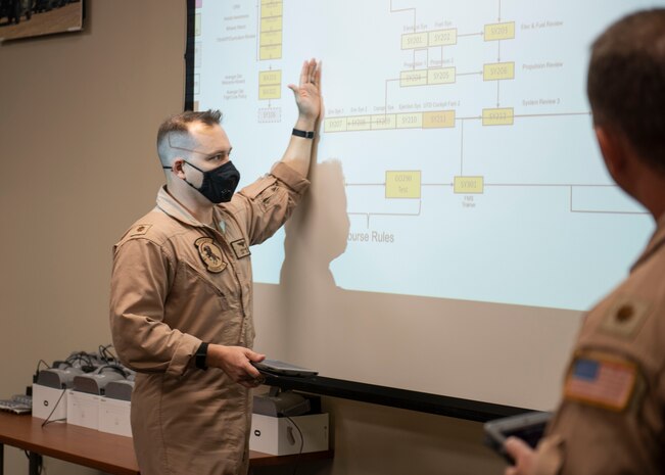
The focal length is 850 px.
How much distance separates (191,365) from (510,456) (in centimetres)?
141

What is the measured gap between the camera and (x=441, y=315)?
255cm

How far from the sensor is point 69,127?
13.1 ft

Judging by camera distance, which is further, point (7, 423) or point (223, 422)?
point (7, 423)

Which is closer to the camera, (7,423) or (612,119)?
(612,119)

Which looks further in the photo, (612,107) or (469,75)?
(469,75)

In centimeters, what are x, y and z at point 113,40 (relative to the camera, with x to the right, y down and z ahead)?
(-98, -88, 380)

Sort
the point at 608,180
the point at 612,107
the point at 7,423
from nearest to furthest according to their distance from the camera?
the point at 612,107 → the point at 608,180 → the point at 7,423

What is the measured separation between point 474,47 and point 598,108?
4.81 feet

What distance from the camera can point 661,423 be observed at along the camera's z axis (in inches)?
36.1

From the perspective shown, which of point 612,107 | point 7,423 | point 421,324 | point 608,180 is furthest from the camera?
point 7,423

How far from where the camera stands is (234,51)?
10.2ft

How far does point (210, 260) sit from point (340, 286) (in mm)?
506

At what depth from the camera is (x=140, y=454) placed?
2.55 meters

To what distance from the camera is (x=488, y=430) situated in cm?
116

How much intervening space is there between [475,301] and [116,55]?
216 centimetres

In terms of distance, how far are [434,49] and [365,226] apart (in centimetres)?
60

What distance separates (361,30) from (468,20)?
1.31 ft

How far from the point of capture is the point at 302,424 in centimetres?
293

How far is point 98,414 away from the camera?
10.7 feet

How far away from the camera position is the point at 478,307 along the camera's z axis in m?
2.47

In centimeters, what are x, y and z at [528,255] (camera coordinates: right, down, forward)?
(54, 5, 235)

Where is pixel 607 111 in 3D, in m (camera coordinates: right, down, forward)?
(0.33, -0.15, 1.02)
